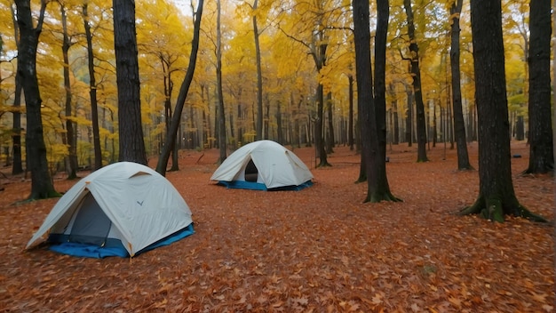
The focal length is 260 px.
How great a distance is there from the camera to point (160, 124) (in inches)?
792

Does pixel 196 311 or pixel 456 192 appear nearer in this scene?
pixel 196 311

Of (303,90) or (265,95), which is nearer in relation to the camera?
(303,90)

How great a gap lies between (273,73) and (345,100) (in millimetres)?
11121

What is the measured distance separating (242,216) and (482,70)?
221 inches

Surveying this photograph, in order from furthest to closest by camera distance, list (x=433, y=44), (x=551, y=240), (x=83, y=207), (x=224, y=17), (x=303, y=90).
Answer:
1. (x=303, y=90)
2. (x=224, y=17)
3. (x=433, y=44)
4. (x=83, y=207)
5. (x=551, y=240)

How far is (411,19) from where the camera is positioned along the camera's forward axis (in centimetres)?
1047

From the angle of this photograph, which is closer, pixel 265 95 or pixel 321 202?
pixel 321 202

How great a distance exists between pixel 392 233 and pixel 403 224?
543mm

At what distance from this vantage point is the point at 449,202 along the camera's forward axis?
6008mm

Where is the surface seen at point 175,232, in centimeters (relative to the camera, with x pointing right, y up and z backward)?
(-192, -142, -477)

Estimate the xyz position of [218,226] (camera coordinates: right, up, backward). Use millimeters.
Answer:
(-1257, -1462, -5352)

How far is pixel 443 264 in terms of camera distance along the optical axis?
324 cm

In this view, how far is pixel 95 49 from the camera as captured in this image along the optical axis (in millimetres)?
13078

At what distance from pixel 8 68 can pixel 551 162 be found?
31987 millimetres

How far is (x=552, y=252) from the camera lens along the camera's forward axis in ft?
10.9

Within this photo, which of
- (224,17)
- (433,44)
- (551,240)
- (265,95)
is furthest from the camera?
(265,95)

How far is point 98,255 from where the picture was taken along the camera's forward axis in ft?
13.1

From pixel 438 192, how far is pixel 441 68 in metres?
13.6

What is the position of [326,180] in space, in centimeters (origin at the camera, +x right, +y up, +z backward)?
(201, -98, -1061)

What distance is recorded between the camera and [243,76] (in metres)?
22.4

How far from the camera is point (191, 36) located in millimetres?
15391

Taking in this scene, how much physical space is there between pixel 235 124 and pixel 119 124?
74.6ft
